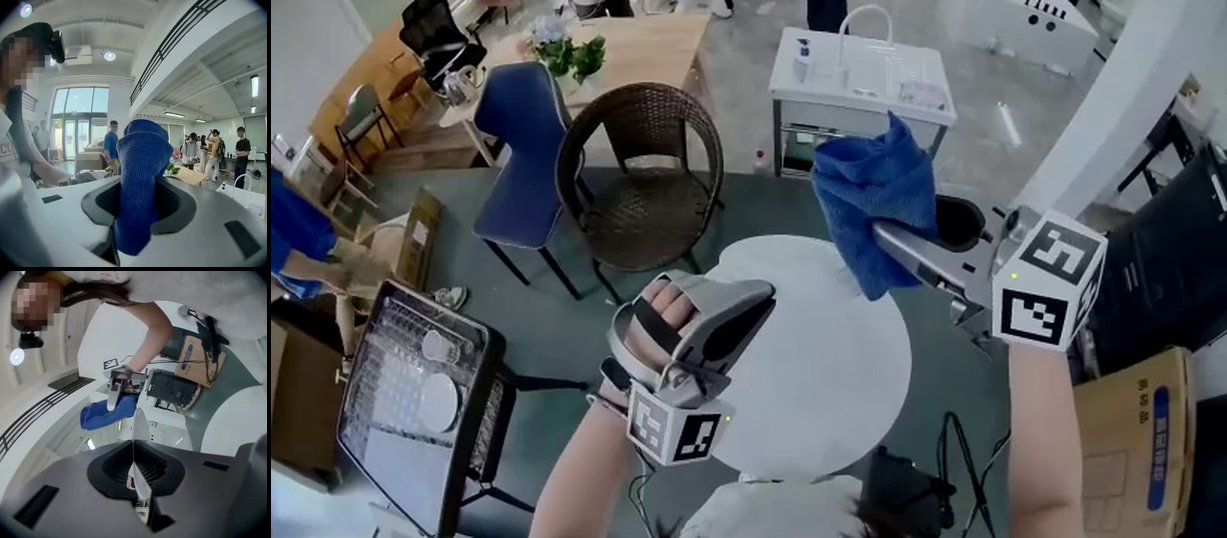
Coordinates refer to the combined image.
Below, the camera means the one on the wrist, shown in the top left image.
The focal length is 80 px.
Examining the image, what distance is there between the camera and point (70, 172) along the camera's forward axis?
272.9 cm

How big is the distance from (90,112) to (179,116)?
4584 mm

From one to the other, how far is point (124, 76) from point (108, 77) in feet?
3.044

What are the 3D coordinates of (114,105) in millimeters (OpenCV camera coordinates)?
(-1067, -1548, 4230)

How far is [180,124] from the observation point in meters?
5.350

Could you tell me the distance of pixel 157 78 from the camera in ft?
4.942

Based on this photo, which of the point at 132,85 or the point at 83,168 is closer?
the point at 83,168

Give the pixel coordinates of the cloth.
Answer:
(139, 172)

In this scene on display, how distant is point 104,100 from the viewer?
433.2cm

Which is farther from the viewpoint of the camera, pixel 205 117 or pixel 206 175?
pixel 205 117

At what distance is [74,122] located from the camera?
3.843m

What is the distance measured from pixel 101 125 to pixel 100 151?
1.911m

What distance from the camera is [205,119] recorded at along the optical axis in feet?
12.819

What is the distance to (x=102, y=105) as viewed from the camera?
4.282 meters

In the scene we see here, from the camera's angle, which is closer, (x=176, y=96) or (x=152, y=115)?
(x=176, y=96)

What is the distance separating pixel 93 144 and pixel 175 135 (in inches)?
201.83

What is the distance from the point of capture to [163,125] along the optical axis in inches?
195.64

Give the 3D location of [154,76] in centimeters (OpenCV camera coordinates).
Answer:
(47.8, -135.1, 160.5)
